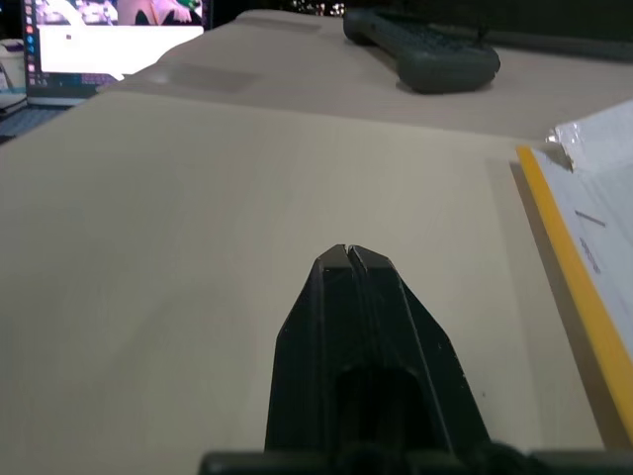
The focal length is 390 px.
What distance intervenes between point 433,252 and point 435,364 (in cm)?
11.9

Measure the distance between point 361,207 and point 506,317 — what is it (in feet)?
0.284

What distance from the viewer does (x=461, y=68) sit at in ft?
1.013

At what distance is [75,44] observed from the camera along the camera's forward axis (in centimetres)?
69.5

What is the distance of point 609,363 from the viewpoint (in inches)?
4.90

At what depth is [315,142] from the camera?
25.7 cm

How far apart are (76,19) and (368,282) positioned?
2.766 feet

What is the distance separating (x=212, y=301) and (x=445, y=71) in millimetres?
267

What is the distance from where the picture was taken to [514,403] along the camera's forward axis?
0.120 meters

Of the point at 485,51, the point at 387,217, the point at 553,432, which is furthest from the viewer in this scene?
the point at 485,51

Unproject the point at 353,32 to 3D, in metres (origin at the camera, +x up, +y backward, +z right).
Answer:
(0.241, -0.451, 0.043)

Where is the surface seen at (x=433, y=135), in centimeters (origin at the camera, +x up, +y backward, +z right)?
(7.2, -26.9, 8.1)

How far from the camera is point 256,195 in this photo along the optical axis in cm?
20.7

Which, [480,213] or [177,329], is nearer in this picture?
[177,329]

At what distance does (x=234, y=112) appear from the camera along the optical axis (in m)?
0.295

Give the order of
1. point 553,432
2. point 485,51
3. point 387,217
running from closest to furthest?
point 553,432
point 387,217
point 485,51

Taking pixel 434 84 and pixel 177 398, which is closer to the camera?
pixel 177 398

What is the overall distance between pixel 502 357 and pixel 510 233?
0.075m

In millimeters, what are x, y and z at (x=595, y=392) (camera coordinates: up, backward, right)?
(-49, -123, 90)

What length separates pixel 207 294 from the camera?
0.499 ft

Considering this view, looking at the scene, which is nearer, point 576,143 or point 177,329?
point 177,329

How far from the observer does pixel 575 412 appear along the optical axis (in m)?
0.118

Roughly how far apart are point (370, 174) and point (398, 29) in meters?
0.226
